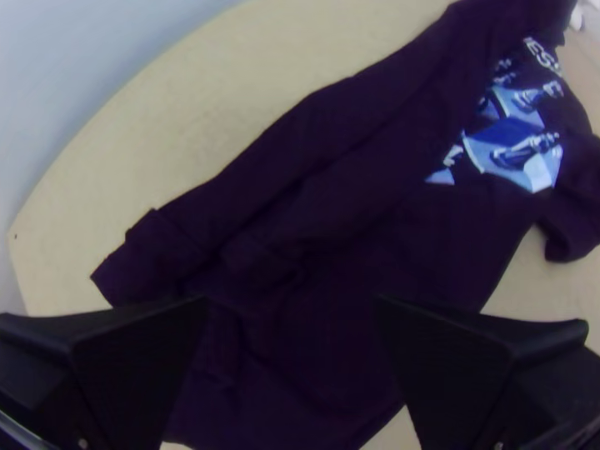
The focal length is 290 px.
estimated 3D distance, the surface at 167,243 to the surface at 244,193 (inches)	2.4
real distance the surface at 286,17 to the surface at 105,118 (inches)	9.9
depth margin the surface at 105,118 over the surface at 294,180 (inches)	3.0
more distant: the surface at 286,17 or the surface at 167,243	surface at 286,17
